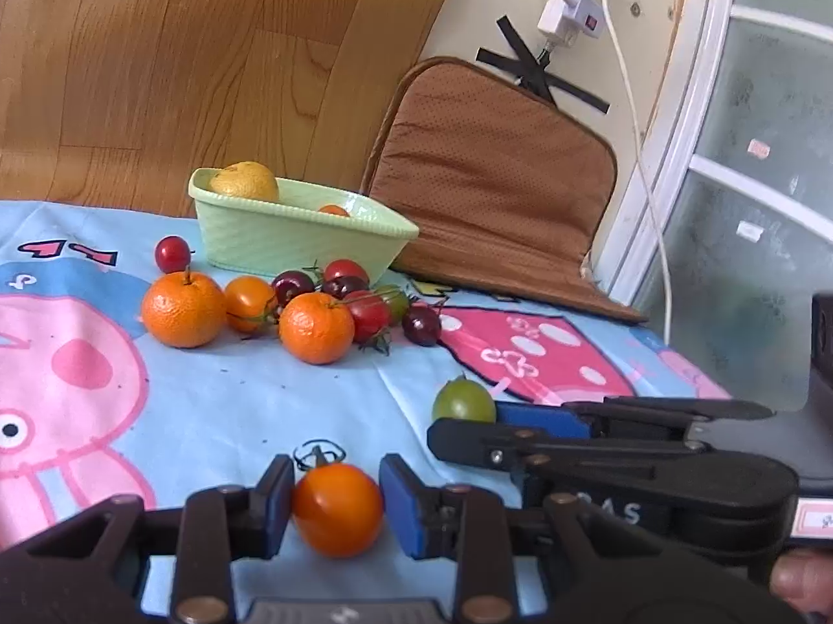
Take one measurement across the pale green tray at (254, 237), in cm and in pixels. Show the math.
Physical size ~ 15.0 cm
Edges: (197, 216), (405, 245)
Apparent size = sqrt((405 - 197)**2 + (245 - 216)**2) = 210 px
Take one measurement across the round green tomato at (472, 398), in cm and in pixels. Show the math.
Physical size ~ 2.6 cm
Edges: (436, 397), (493, 400)
Apparent size = sqrt((493 - 436)**2 + (400 - 397)**2) = 57 px
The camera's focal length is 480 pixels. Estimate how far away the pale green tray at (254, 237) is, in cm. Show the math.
Distance from the camera = focal length * physical size / apparent size = 480 * 15.0 / 210 = 34.3 cm
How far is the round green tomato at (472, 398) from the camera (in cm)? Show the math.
Distance from the camera = focal length * physical size / apparent size = 480 * 2.6 / 57 = 21.9 cm
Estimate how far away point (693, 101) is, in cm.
49.9
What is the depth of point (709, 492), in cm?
9.6
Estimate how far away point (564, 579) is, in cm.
7.2
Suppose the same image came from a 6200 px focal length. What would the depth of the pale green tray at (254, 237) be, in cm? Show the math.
Distance from the camera = focal length * physical size / apparent size = 6200 * 15.0 / 210 = 442.9 cm
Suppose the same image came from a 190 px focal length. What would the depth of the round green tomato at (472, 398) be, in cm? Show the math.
Distance from the camera = focal length * physical size / apparent size = 190 * 2.6 / 57 = 8.7 cm
